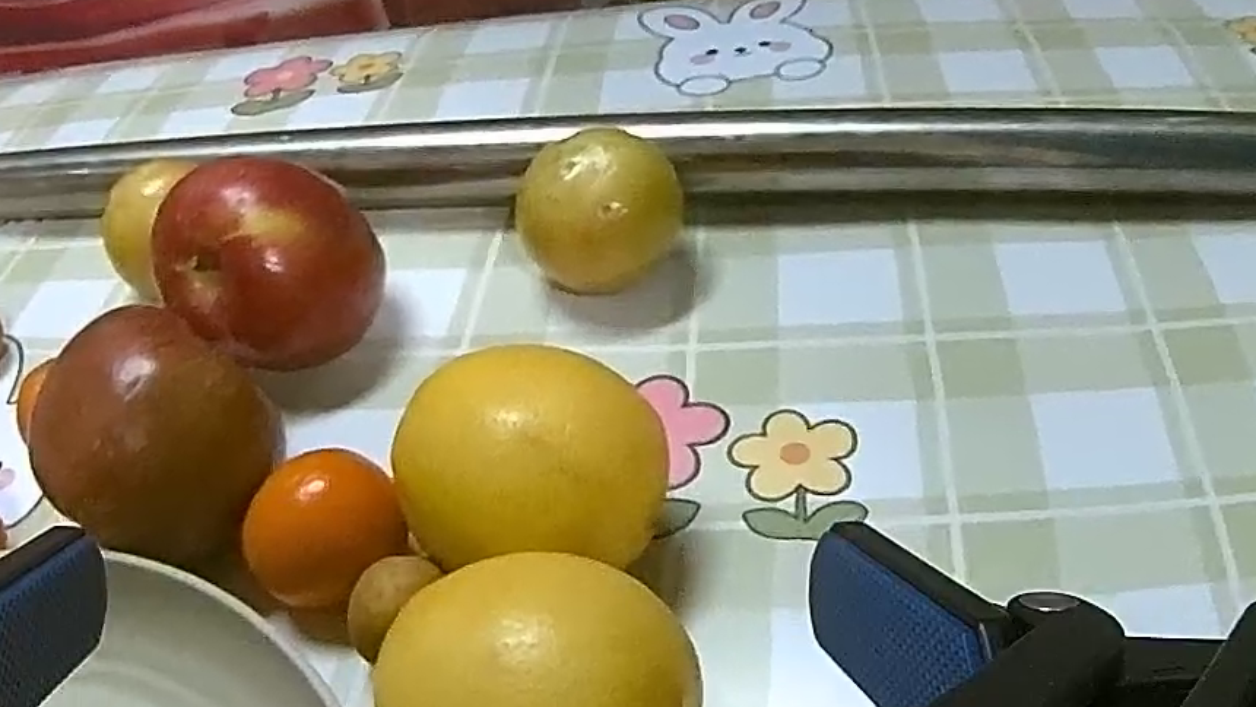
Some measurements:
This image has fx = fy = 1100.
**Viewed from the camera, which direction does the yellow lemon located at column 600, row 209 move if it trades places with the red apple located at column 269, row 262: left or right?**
left

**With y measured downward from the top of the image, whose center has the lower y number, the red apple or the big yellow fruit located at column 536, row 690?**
the red apple

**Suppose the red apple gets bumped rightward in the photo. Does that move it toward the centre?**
yes

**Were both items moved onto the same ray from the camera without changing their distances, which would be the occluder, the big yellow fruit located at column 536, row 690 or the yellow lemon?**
the big yellow fruit

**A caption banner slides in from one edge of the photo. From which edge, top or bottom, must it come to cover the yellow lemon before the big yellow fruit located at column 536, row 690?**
top

